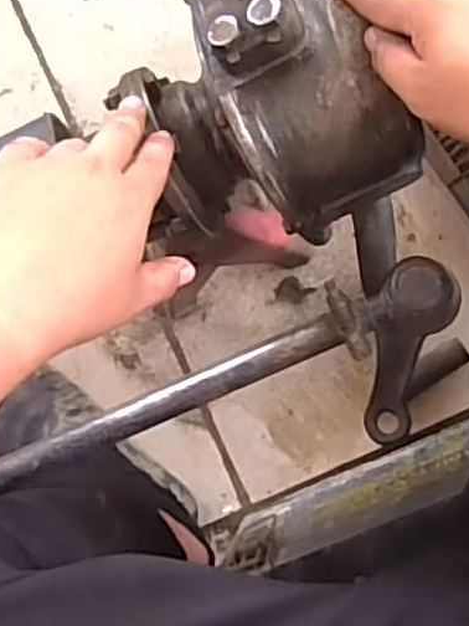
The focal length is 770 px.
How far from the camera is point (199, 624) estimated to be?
18.64 inches

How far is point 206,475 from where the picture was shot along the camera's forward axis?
2.791ft

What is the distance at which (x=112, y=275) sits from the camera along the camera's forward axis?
38.0 cm

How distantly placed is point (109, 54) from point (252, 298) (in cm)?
31.3

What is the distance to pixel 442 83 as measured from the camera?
36.4 cm

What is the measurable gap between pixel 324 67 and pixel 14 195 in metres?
0.19

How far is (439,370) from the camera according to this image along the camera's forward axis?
2.573ft

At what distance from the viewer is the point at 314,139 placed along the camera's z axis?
0.45 m

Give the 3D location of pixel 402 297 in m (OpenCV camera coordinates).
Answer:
(0.102, -0.011, 0.467)

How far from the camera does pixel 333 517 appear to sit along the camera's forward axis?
0.68m

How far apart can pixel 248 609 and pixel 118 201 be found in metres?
0.26

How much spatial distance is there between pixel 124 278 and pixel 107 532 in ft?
0.98

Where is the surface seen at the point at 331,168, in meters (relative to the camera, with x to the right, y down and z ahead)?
(0.060, -0.090, 0.465)

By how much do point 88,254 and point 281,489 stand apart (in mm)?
530

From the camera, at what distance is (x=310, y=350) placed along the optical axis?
0.48 m

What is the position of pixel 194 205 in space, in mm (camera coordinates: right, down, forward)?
(-26, -71, 498)

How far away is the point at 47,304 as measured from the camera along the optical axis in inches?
13.62

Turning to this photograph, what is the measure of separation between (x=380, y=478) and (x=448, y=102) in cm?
44.9
